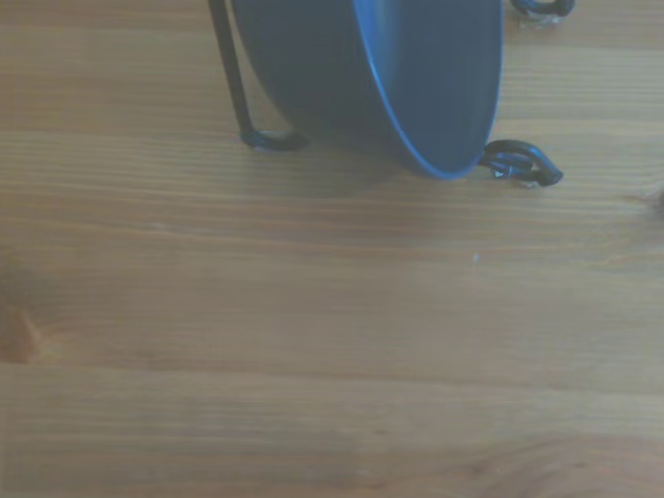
Give the pixel coordinates of the bowl. If something is missing from the image, reply not visible.

(415, 70)

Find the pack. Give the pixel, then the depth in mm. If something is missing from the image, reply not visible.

not visible

